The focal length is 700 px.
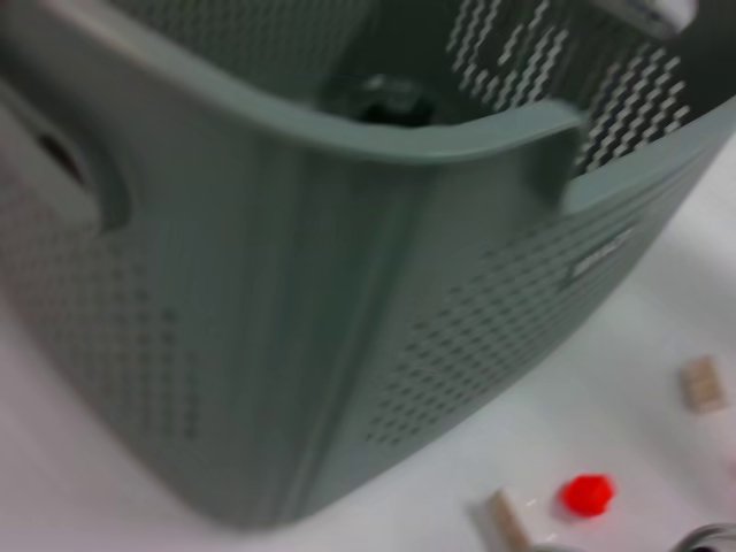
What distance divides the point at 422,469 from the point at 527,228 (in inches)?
5.68

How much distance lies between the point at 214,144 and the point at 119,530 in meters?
0.169

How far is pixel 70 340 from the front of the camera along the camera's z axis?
26.7 centimetres

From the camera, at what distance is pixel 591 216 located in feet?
0.749

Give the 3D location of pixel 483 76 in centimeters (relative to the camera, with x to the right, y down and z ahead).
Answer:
(8.7, -14.5, 49.8)

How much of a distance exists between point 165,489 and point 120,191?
136mm

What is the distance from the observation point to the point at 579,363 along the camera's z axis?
372 mm

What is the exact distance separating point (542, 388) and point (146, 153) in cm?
24.9

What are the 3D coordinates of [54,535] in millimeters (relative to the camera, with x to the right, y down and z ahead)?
(-107, 89, 247)

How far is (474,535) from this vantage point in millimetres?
288

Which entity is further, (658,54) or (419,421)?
(658,54)

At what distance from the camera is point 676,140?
0.233 meters

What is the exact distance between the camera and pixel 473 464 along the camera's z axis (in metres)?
0.311

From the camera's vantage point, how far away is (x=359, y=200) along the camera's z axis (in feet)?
0.479

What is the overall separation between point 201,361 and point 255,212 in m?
0.070

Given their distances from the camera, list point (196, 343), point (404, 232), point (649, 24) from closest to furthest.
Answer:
point (404, 232) → point (196, 343) → point (649, 24)

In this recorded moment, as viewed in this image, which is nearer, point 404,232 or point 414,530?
point 404,232

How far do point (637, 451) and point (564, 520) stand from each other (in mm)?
63

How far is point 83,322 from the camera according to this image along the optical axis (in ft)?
0.820

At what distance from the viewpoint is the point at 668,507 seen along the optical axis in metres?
0.322

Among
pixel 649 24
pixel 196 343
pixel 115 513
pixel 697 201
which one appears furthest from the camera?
pixel 697 201

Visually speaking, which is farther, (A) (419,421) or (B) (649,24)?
(B) (649,24)

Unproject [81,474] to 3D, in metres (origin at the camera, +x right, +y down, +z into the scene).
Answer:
(-0.104, 0.072, 0.264)
